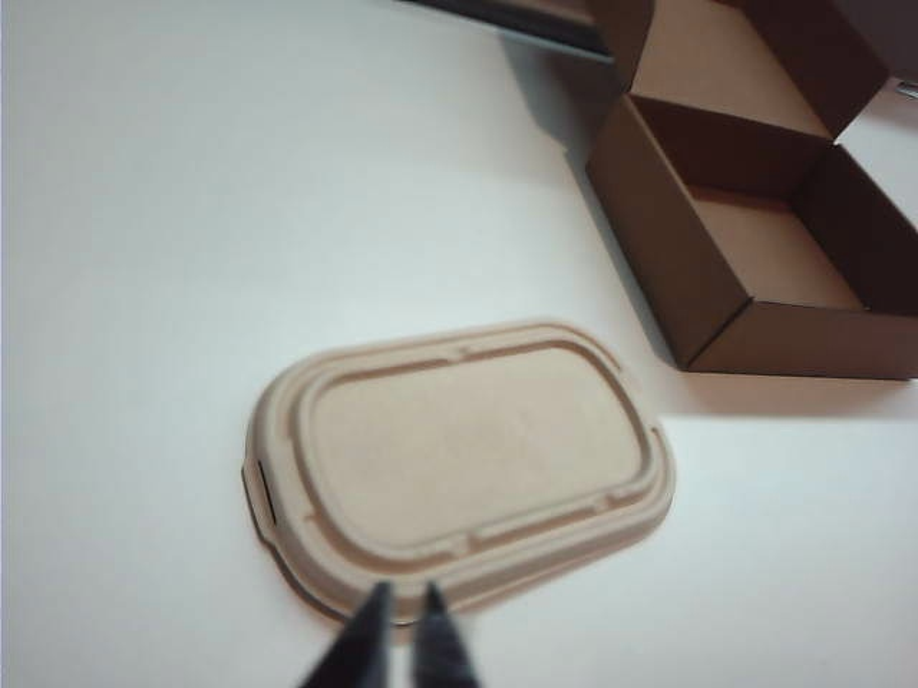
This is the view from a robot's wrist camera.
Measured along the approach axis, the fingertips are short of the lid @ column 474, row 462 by 15 centimetres.
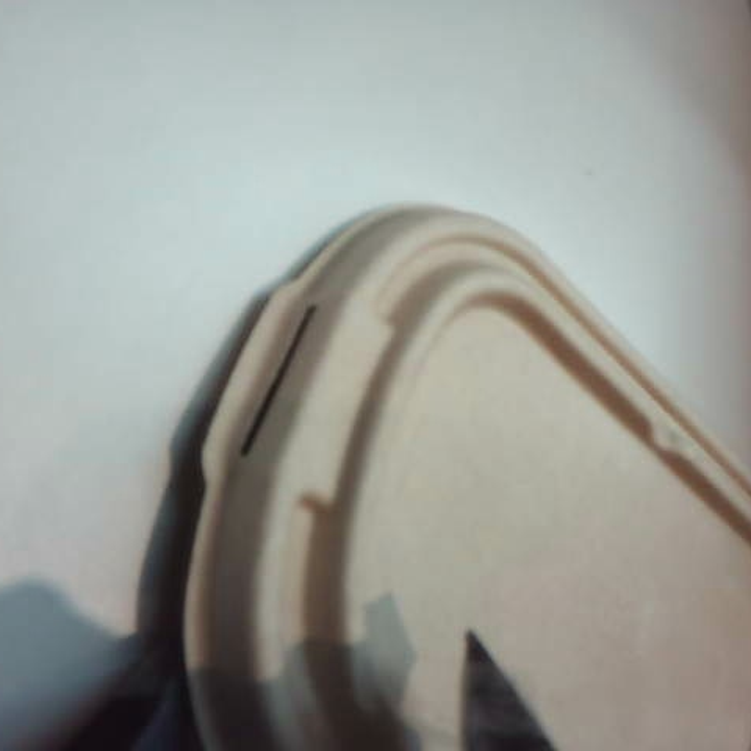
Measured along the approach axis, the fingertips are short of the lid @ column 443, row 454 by 4 centimetres.
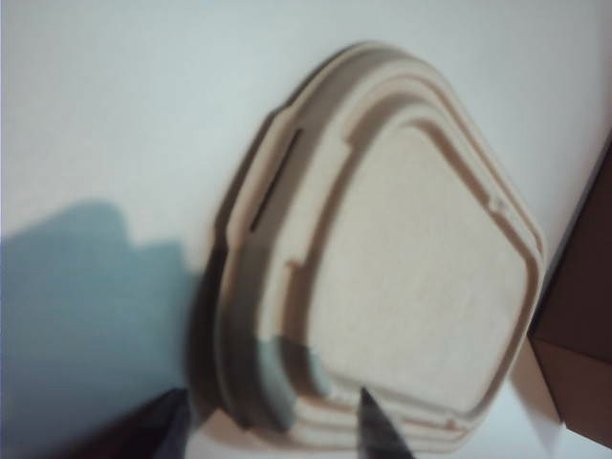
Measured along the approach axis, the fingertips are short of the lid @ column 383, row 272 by 5 centimetres.
